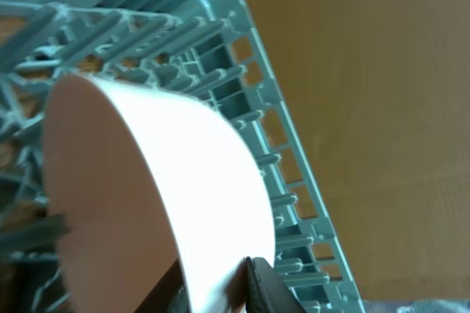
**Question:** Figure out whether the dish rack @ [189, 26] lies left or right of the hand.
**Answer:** The dish rack lies to the gripper's left.

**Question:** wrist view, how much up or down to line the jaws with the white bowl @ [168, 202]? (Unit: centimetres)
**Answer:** The gripper's vertical error to the white bowl, expressed in its own frame, is 2.8 cm up.

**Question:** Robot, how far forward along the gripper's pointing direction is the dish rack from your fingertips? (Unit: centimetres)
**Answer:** Measured along the approach axis, the fingertips are short of the dish rack by 26.9 cm.

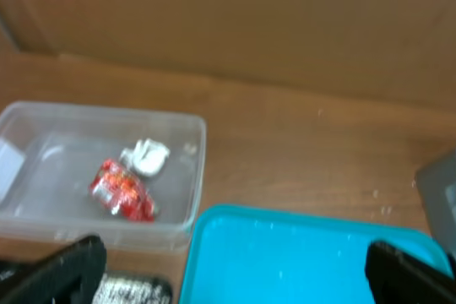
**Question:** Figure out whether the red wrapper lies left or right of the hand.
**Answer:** The red wrapper lies to the gripper's left.

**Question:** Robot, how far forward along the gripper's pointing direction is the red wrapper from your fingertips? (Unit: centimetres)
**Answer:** Measured along the approach axis, the fingertips are short of the red wrapper by 30.7 cm.

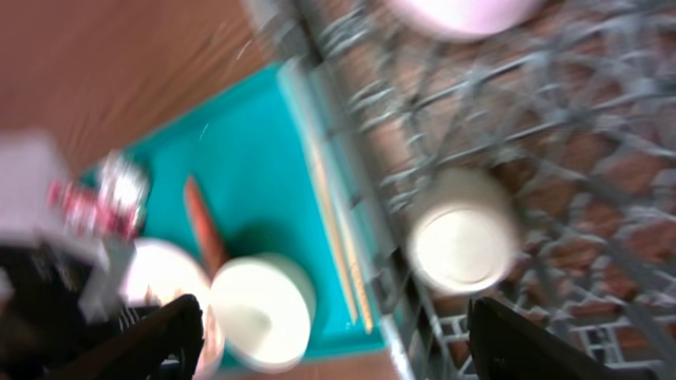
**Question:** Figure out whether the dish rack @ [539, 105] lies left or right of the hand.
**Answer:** The dish rack lies to the gripper's right.

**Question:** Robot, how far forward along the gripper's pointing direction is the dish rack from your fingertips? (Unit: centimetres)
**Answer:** Measured along the approach axis, the fingertips are short of the dish rack by 19.1 cm.

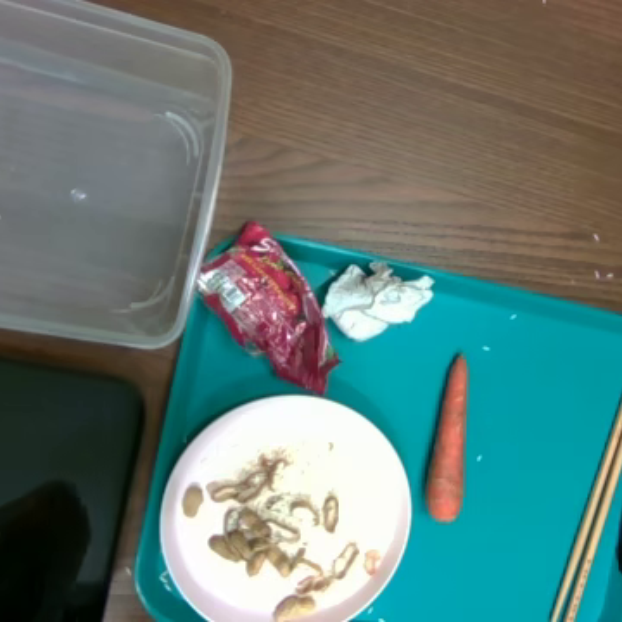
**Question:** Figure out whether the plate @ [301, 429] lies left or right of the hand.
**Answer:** The plate lies to the gripper's left.

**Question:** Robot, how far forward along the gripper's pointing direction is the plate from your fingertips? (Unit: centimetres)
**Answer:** Measured along the approach axis, the fingertips are short of the plate by 27.4 cm.

